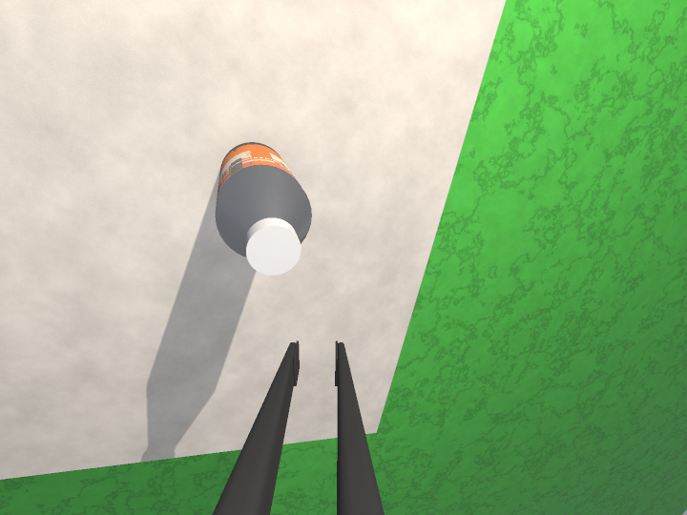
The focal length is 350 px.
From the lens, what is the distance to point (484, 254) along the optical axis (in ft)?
4.54

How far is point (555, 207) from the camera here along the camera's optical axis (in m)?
1.38

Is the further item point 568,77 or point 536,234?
point 536,234

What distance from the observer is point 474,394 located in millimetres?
1753

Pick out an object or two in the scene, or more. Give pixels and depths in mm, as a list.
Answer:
- bottle (263,203): 212 mm

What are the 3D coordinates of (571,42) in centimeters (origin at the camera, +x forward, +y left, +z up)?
(111.1, -71.5, 67.6)

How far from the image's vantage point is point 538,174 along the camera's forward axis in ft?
4.24

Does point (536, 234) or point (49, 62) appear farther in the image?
point (536, 234)

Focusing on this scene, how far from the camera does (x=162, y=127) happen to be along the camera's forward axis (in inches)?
12.45

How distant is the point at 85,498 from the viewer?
1348mm

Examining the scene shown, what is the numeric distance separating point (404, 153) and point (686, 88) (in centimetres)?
160.3

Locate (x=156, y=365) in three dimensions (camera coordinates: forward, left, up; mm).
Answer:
(417, 220, -128)

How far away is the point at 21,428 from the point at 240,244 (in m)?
0.41

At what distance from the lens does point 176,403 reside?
448 mm

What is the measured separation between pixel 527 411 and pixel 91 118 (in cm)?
227.6

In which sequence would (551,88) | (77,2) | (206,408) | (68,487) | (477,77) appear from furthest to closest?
1. (68,487)
2. (551,88)
3. (206,408)
4. (477,77)
5. (77,2)

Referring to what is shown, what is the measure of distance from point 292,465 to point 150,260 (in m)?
1.55

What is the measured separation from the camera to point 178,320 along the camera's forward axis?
0.40 metres
